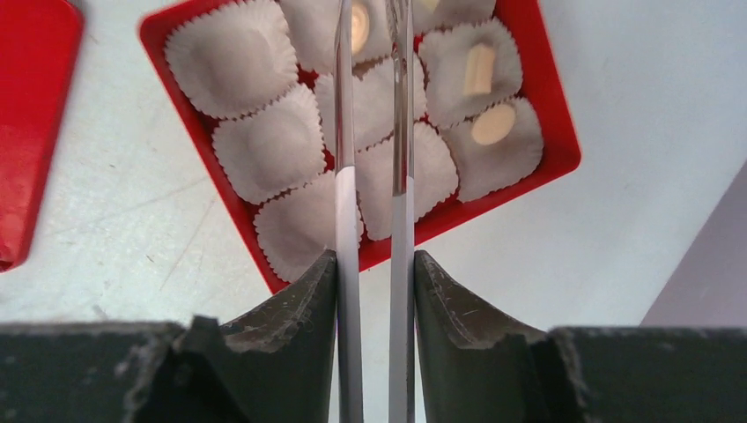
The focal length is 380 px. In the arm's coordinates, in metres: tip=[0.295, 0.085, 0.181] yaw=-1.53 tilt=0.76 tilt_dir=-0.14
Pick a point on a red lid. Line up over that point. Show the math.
Red lid: at (40, 22)
Where the gripper would land: (342, 205)
Error right in the image ~ -0.207 m
Error up in the image ~ 0.135 m
Image right, in the arm's axes = (cos(yaw), sin(yaw)) = (cos(-1.53), sin(-1.53)) = (0.041, -0.999)
Image up, in the arm's axes = (-sin(yaw), cos(yaw)) = (0.999, 0.041)
Move = error right * image right + error up * image up = -0.207 * (0.041, -0.999) + 0.135 * (0.999, 0.041) = (0.126, 0.212) m
Target = tip + move = (0.295, 0.085) + (0.126, 0.212) = (0.421, 0.297) m
Length of the move = sqrt(0.126**2 + 0.212**2) = 0.247 m
Lined up to begin with (within 0.02 m)? 0.247 >= 0.02, so no
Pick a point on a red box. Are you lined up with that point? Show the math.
Red box: at (537, 65)
Where the gripper would land: (342, 205)
Error right in the image ~ 0.148 m
Error up in the image ~ 0.109 m
Image right, in the arm's axes = (cos(yaw), sin(yaw)) = (cos(-1.53), sin(-1.53)) = (0.041, -0.999)
Image up, in the arm's axes = (-sin(yaw), cos(yaw)) = (0.999, 0.041)
Move = error right * image right + error up * image up = 0.148 * (0.041, -0.999) + 0.109 * (0.999, 0.041) = (0.115, -0.143) m
Target = tip + move = (0.295, 0.085) + (0.115, -0.143) = (0.410, -0.058) m
Length of the move = sqrt(0.115**2 + (-0.143)**2) = 0.184 m
Lined up (within 0.02 m)? 0.184 >= 0.02, so no
